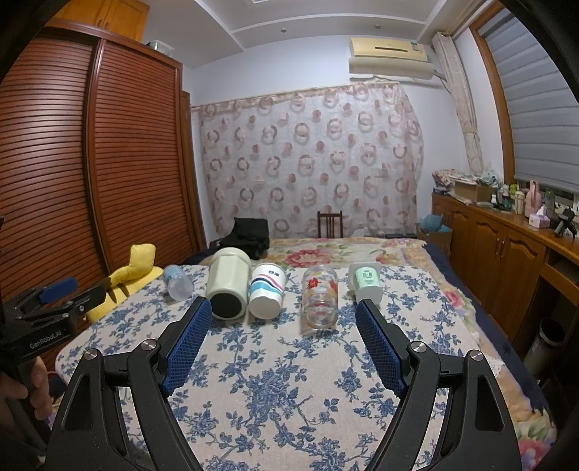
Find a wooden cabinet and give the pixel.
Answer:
(506, 261)

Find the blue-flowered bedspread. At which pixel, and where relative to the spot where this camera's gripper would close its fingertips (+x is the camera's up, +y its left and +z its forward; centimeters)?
[275,391], offset (-13.6, 1.1, 8.2)

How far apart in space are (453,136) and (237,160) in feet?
7.54

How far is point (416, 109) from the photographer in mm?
1625

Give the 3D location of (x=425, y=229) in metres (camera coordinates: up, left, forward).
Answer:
(0.095, -1.223, 1.650)

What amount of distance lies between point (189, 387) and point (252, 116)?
229.0 cm

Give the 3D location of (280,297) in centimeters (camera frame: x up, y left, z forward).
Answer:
(-9.2, 0.4, 35.2)

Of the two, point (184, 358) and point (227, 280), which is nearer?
point (184, 358)

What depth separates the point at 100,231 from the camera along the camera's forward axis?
710mm

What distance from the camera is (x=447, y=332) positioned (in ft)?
0.80

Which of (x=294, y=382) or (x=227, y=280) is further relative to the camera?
(x=227, y=280)

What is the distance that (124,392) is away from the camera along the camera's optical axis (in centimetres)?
18.2

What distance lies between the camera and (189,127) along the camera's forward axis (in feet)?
6.40

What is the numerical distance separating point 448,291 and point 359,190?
1444mm

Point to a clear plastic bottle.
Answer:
[177,283]

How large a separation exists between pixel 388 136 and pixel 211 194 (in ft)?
6.30

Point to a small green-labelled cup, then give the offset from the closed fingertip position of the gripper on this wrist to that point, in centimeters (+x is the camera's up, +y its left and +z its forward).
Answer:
(367, 286), offset (-3.8, -13.2, 20.4)

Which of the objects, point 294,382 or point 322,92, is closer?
point 294,382

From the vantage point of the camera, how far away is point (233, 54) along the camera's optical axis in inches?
72.22

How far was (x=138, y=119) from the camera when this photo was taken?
869mm

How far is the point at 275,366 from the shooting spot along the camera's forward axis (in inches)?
9.84
